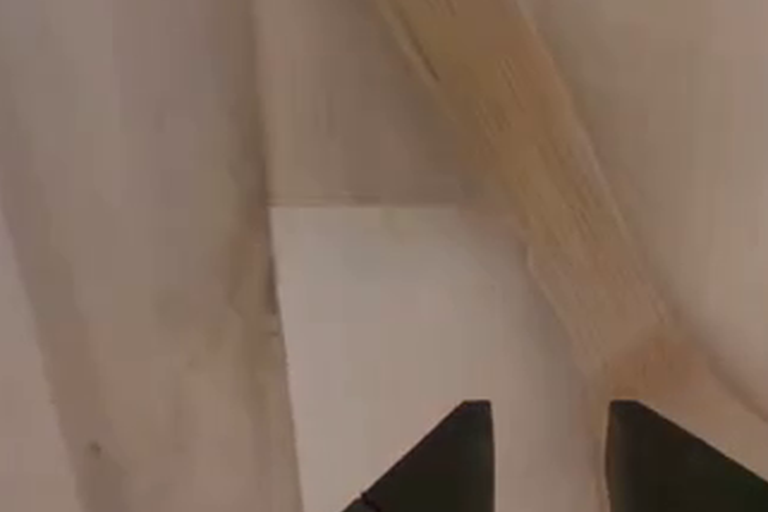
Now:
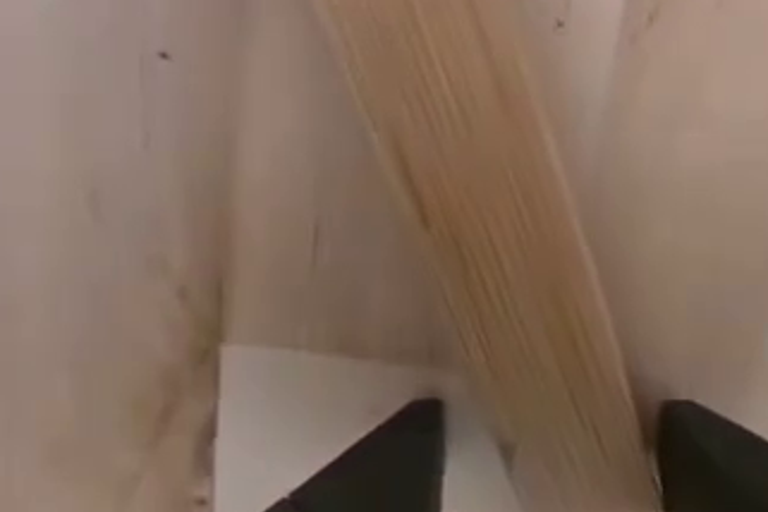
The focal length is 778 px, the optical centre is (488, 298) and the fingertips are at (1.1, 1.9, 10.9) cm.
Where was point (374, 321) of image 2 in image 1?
[392, 167]
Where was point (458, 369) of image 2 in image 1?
[473, 203]
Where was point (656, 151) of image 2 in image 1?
[589, 4]
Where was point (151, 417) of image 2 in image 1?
[226, 276]
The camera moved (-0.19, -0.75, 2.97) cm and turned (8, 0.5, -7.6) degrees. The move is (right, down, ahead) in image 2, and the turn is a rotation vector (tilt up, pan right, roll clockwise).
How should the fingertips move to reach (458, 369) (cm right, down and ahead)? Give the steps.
In image 1: (473, 203)
Lens distortion: small
With the camera's turn undone = (473, 203) rotated by (-8, -0.5, 7.6) degrees = (472, 310)
Disparity in y = 310 - 369 = -59 px
Pixels from centre = 310 - 298 = 12 px
Depth = (focal length * move down - pixels from centre * move ahead) / disparity = (778 * (-0.75) - 12 * 2.97) / (-59) = (-583.5 - 35.64) / (-59) = -619.14 / (-59) = 10.5 cm
Right of the camera = (x - centre x) * depth / focal length = (458 - 488) * 10.5 / 778 = -0.4 cm
Down from the camera = (y - centre y) * depth / focal length = (369 - 298) * 10.5 / 778 = 1.0 cm
From the fingertips = (right, down, depth) - fingertips = (-0.4, 1.0, 10.5) - (1.1, 1.9, 10.9) = (-1.5, -0.9, -0.4) cm
Is that point where the fingertips would close? yes
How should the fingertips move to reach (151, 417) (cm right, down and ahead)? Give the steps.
In image 1: (226, 276)
Lens distortion: small
With the camera's turn undone = (226, 276) rotated by (-8, -0.5, 7.6) degrees = (216, 350)
Disparity in y = 350 - 417 = -67 px
Pixels from centre = 350 - 298 = 52 px
Depth = (focal length * move down - pixels from centre * move ahead) / disparity = (778 * (-0.75) - 52 * 2.97) / (-67) = (-583.5 - 154.44) / (-67) = -737.94 / (-67) = 11.0 cm
Right of the camera = (x - centre x) * depth / focal length = (151 - 488) * 11.0 / 778 = -4.8 cm
Down from the camera = (y - centre y) * depth / focal length = (417 - 298) * 11.0 / 778 = 1.7 cm
From the fingertips = (right, down, depth) - fingertips = (-4.8, 1.7, 11.0) - (1.1, 1.9, 10.9) = (-5.9, -0.2, 0.1) cm
Is that point where the fingertips would close? no
